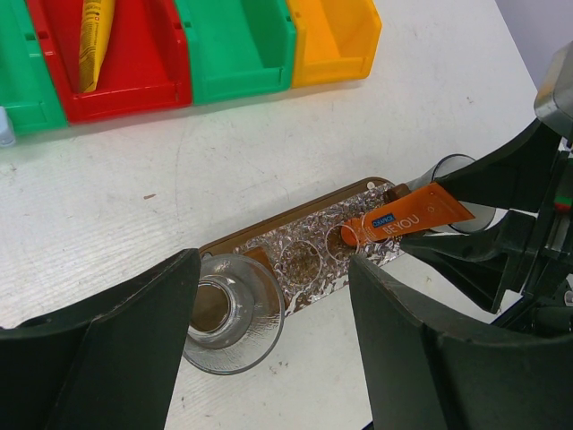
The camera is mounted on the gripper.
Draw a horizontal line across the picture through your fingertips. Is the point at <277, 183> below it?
No.
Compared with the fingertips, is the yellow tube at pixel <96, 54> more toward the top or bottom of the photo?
The yellow tube at pixel <96, 54> is closer to the top edge than the fingertips.
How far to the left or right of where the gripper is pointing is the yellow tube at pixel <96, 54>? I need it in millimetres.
The side offset from the fingertips to the yellow tube at pixel <96, 54> works out to 181 mm to the left.
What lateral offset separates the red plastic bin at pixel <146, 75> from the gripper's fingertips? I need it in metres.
The side-to-side move that centers the gripper on the red plastic bin at pixel <146, 75> is 0.152 m to the left.
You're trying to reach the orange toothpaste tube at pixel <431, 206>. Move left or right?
The orange toothpaste tube at pixel <431, 206> is positioned to the gripper's right.
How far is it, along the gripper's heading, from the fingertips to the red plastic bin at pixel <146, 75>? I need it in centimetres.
The red plastic bin at pixel <146, 75> lies ahead of the gripper tips, along the gripper axis, by 28.2 cm.
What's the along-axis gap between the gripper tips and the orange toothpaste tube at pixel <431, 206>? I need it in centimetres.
The along-axis distance from the fingertips to the orange toothpaste tube at pixel <431, 206> works out to 10.9 cm.
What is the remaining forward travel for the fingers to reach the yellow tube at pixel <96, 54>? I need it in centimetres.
Measured along the approach axis, the fingertips are short of the yellow tube at pixel <96, 54> by 25.2 cm.
